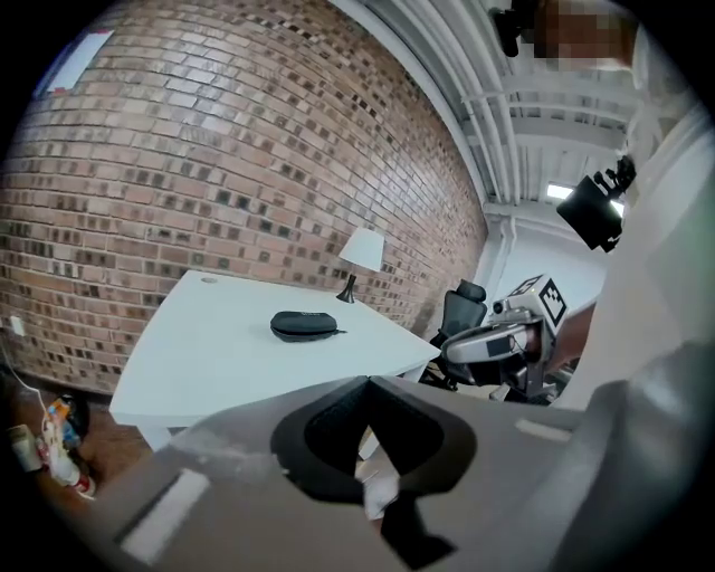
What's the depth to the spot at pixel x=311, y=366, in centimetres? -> 29.3 cm
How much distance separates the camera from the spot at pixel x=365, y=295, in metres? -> 1.068 m
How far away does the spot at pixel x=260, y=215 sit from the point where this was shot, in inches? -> 22.3 in
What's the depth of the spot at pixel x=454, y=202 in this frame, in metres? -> 1.457 m
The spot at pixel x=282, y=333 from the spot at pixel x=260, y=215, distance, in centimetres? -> 50.9 cm
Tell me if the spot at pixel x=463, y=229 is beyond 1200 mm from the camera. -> Yes
